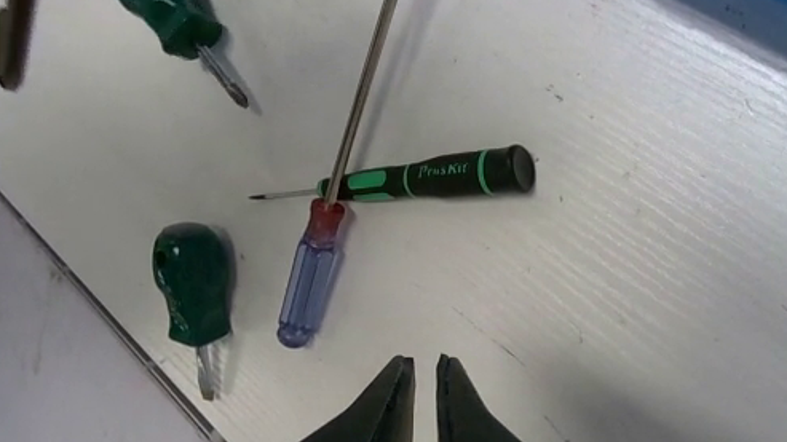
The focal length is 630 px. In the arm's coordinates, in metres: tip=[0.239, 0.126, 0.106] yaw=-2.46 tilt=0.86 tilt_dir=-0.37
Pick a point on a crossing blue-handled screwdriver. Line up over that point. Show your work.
Crossing blue-handled screwdriver: at (308, 291)
Going straight down, the gripper lands at: (565, 309)
Error right in the picture ≈ -0.117 m
Error up in the picture ≈ -0.002 m
Picture right, in the arm's axes = (cos(yaw), sin(yaw)) = (cos(-2.46), sin(-2.46)) = (-0.777, -0.630)
Picture up, in the arm's axes = (-sin(yaw), cos(yaw)) = (0.630, -0.777)
Move = error right * picture right + error up * picture up = -0.117 * (-0.777, -0.630) + (-0.002) * (0.630, -0.777) = (0.090, 0.075) m
Target = tip + move = (0.239, 0.126) + (0.090, 0.075) = (0.329, 0.201) m
Distance to move = sqrt(0.090^2 + 0.075^2) = 0.117 m
Already lined up (within 0.02 m)? 0.117 >= 0.02, so no
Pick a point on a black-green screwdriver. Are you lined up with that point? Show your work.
Black-green screwdriver: at (489, 171)
Going straight down, the gripper lands at: (565, 309)
Error right in the picture ≈ -0.023 m
Error up in the picture ≈ 0.050 m
Picture right, in the arm's axes = (cos(yaw), sin(yaw)) = (cos(-2.46), sin(-2.46)) = (-0.777, -0.630)
Picture up, in the arm's axes = (-sin(yaw), cos(yaw)) = (0.630, -0.777)
Move = error right * picture right + error up * picture up = -0.023 * (-0.777, -0.630) + 0.050 * (0.630, -0.777) = (0.049, -0.024) m
Target = tip + move = (0.239, 0.126) + (0.049, -0.024) = (0.288, 0.102) m
Distance to move = sqrt(0.049^2 + (-0.024)^2) = 0.055 m
Lined up (within 0.02 m)? 0.055 >= 0.02, so no
